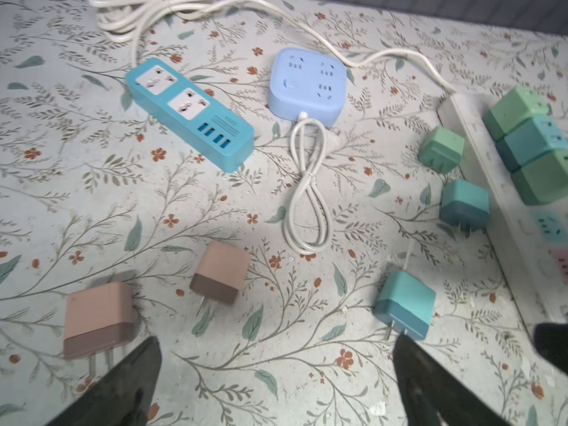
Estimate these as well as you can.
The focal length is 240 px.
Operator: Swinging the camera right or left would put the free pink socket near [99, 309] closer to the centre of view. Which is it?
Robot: Left.
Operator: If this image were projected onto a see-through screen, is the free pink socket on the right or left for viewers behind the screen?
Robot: Right.
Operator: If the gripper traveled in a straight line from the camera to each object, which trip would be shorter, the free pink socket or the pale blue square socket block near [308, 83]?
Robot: The free pink socket.
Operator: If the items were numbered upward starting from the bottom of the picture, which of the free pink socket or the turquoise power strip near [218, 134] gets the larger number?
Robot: The turquoise power strip.
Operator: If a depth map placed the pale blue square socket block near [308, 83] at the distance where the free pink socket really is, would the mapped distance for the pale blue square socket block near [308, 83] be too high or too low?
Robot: Too low.
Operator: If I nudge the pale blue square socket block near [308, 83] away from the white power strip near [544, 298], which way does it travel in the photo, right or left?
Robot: Left.
